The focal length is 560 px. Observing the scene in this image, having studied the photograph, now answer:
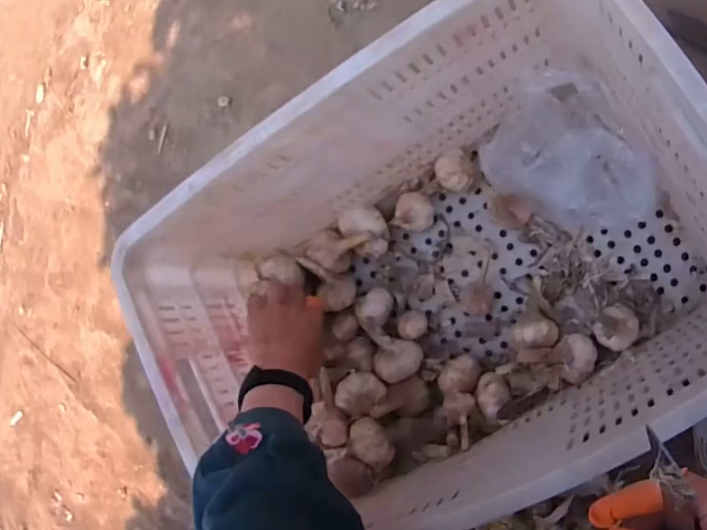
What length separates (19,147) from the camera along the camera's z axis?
1210 millimetres

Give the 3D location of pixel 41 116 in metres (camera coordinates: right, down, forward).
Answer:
(-0.759, -0.322, 1.149)

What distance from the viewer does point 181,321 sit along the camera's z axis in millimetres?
571

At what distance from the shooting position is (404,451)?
2.054ft

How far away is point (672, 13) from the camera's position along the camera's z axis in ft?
1.818

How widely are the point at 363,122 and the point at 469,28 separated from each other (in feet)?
0.431

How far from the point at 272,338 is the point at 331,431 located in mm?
154

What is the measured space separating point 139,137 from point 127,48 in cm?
20.2

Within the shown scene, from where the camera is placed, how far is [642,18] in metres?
0.321

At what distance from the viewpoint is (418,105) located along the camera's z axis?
1.696ft

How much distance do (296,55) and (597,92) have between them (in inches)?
18.51

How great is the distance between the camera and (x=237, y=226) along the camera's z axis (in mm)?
595

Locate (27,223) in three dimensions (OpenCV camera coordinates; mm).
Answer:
(-794, -69, 1181)

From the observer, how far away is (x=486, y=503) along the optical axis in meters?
0.372

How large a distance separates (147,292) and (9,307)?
0.963 metres

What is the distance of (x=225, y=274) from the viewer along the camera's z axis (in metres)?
0.681

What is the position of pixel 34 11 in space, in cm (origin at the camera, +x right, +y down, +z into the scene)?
(-87.0, -62.8, 118.8)

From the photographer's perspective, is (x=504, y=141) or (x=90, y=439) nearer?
(x=504, y=141)

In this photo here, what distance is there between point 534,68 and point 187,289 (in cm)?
45.4
